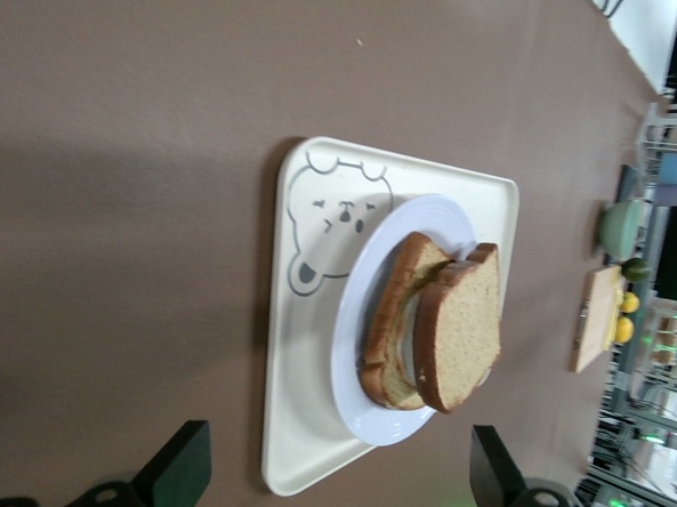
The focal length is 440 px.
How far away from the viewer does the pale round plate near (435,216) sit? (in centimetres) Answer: Roughly 37.7 cm.
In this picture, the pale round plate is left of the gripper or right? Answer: Right.
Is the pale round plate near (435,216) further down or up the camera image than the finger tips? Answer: Up.
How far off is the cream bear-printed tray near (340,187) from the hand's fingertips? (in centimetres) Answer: Roughly 21.0 cm.
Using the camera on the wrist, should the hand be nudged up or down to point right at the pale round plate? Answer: Up.
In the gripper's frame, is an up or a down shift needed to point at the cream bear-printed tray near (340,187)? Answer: Up.
